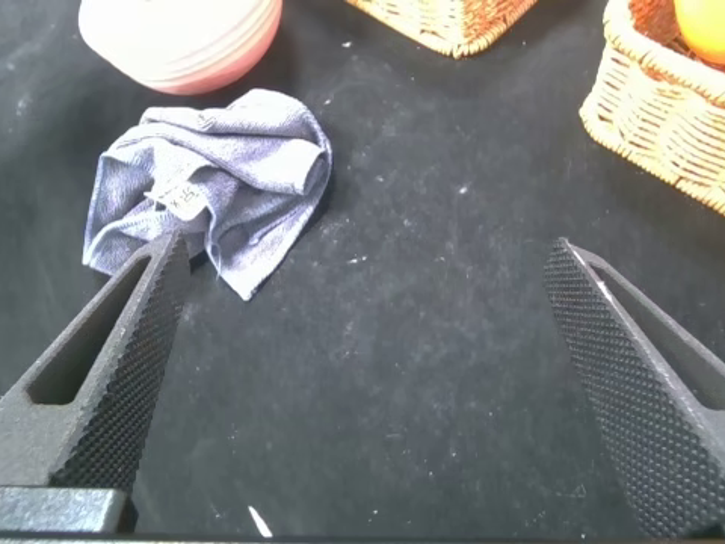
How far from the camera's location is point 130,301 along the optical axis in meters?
0.099

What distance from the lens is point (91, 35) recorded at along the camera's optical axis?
0.310 m

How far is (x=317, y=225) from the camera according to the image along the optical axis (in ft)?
0.994

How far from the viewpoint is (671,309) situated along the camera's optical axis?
9.52 inches

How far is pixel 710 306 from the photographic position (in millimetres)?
239

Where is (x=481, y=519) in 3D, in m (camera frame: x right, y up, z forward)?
(0.053, -0.110, 0.221)

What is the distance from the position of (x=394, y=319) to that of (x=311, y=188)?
0.321 ft

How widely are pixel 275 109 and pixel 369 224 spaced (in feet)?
0.297

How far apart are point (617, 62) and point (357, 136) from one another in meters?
0.150

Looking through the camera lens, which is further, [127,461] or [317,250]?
[317,250]

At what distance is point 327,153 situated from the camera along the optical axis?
12.06 inches

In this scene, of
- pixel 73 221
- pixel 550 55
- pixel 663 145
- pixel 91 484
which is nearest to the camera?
pixel 91 484

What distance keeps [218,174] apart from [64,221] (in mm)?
155

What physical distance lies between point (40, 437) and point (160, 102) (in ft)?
1.202

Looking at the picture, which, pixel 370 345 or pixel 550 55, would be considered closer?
pixel 370 345

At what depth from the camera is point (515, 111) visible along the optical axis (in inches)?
12.11

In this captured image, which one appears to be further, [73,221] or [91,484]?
[73,221]

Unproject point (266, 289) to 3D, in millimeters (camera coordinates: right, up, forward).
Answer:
(-58, -10, 292)

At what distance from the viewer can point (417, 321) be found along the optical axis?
0.265 m

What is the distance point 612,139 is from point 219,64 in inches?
9.58

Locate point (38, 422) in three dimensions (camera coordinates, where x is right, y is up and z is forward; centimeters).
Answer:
(-5.0, -2.3, 7.1)

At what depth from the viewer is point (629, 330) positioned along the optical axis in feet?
0.313

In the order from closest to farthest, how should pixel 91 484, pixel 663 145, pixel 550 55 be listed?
pixel 91 484
pixel 663 145
pixel 550 55
